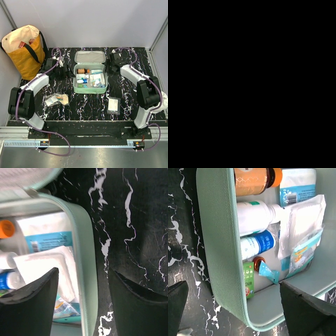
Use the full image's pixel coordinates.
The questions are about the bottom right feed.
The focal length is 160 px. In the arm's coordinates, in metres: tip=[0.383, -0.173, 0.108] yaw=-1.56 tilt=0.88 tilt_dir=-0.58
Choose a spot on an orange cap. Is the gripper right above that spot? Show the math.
Orange cap: pixel (277, 176)
Going straight down, the gripper lands at: (195, 267)
Offset right in the image ≈ 0.105 m
Offset up in the image ≈ 0.128 m
Image right, in the arm's axes = (cos(yaw), sin(yaw)) = (cos(-1.56), sin(-1.56)) = (0.011, -1.000)
Image up, in the arm's axes = (-sin(yaw), cos(yaw)) = (1.000, 0.011)
Move = offset right × image right + offset up × image up = 0.105 × (0.011, -1.000) + 0.128 × (1.000, 0.011) = (0.129, -0.104) m
Goal = tip + move = (0.383, -0.173) + (0.129, -0.104) = (0.512, -0.277) m
Distance to move = √(0.129² + (-0.104)²) = 0.166 m
Lined up (within 0.02 m)? 0.166 ≥ 0.02, so no
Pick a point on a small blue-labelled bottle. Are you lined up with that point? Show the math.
Small blue-labelled bottle: pixel (256, 244)
Going straight down, the gripper lands at: (195, 267)
Offset right in the image ≈ 0.078 m
Offset up in the image ≈ 0.033 m
Image right, in the arm's axes = (cos(yaw), sin(yaw)) = (cos(-1.56), sin(-1.56)) = (0.011, -1.000)
Image up, in the arm's axes = (-sin(yaw), cos(yaw)) = (1.000, 0.011)
Move = offset right × image right + offset up × image up = 0.078 × (0.011, -1.000) + 0.033 × (1.000, 0.011) = (0.034, -0.078) m
Goal = tip + move = (0.383, -0.173) + (0.034, -0.078) = (0.417, -0.251) m
Distance to move = √(0.034² + (-0.078)²) = 0.085 m
Lined up (within 0.02 m)? 0.085 ≥ 0.02, so no
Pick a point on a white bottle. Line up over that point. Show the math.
White bottle: pixel (254, 214)
Going straight down, the gripper lands at: (195, 267)
Offset right in the image ≈ 0.063 m
Offset up in the image ≈ 0.071 m
Image right, in the arm's axes = (cos(yaw), sin(yaw)) = (cos(-1.56), sin(-1.56)) = (0.011, -1.000)
Image up, in the arm's axes = (-sin(yaw), cos(yaw)) = (1.000, 0.011)
Move = offset right × image right + offset up × image up = 0.063 × (0.011, -1.000) + 0.071 × (1.000, 0.011) = (0.072, -0.062) m
Goal = tip + move = (0.383, -0.173) + (0.072, -0.062) = (0.455, -0.235) m
Distance to move = √(0.072² + (-0.062)²) = 0.095 m
Lined up before moving (within 0.02 m)? 0.095 ≥ 0.02, so no
